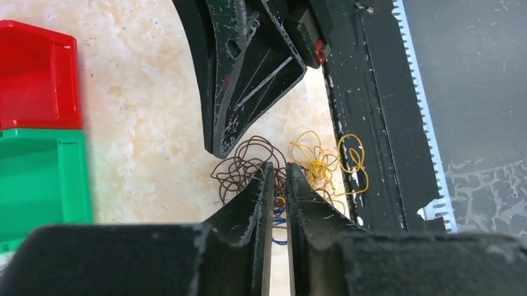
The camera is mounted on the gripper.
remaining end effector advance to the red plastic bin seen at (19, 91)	0.22 m
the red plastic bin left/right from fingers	0.34 m left
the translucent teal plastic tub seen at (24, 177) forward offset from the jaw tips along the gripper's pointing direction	0.12 m
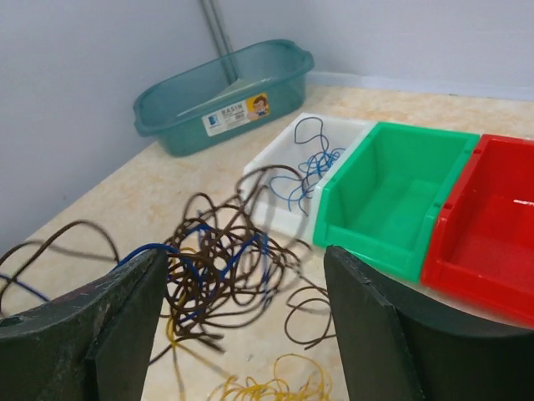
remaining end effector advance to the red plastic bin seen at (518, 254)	0.11 m
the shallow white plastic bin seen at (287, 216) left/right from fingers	0.04 m right
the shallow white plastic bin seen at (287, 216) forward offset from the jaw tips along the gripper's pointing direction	0.19 m
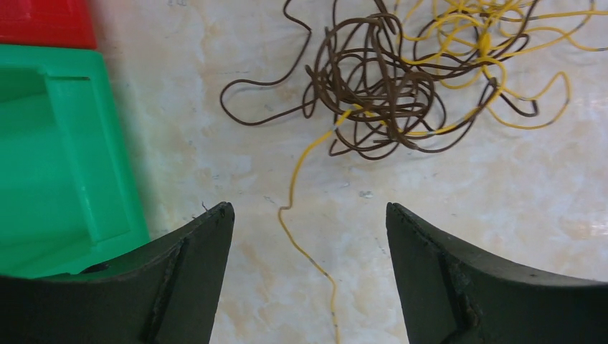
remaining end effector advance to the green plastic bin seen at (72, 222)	0.03 m
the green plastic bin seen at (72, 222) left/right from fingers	0.17 m left
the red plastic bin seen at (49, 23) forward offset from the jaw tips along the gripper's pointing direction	0.08 m
